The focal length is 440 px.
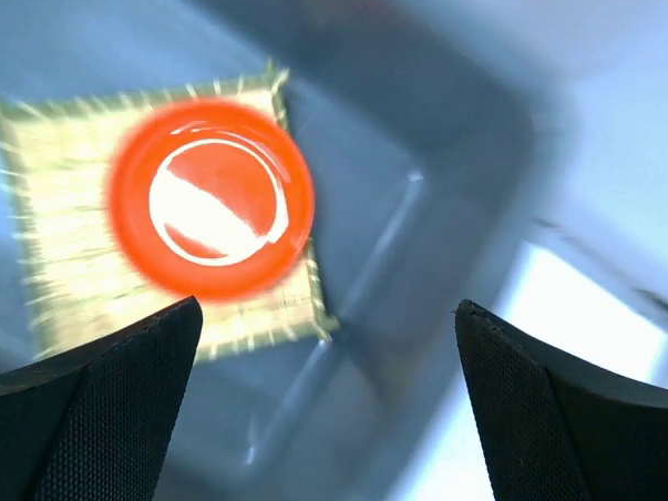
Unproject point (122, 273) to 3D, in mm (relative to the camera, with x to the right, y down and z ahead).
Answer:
(-162, 17, 335)

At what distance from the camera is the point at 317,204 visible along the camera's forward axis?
0.367 m

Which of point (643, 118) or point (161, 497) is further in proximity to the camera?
point (161, 497)

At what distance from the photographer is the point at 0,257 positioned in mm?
326

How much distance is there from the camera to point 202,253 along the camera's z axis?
0.339 metres

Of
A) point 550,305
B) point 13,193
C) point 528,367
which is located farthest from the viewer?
point 550,305

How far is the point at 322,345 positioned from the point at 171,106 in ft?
0.738

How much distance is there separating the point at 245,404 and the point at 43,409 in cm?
30.0

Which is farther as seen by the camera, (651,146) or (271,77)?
(271,77)

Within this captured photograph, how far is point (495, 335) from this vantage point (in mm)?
108

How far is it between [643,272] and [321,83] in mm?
357

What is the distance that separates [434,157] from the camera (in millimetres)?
363

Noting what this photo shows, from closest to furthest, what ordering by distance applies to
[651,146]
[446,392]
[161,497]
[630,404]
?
[630,404] → [446,392] → [651,146] → [161,497]

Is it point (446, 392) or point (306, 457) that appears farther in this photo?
point (306, 457)

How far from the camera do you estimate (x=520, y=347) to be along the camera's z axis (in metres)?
0.098

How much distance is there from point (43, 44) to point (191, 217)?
0.172m

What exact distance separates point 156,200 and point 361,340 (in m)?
0.193

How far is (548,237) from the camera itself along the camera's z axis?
423 mm

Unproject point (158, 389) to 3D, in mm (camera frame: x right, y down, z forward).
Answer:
(-47, 37, 117)

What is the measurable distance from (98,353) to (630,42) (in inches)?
10.51

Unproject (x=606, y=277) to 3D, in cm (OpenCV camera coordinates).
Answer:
(27.7, 2.8, 43.1)

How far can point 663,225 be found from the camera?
33.5 cm

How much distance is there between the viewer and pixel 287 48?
1.122 ft
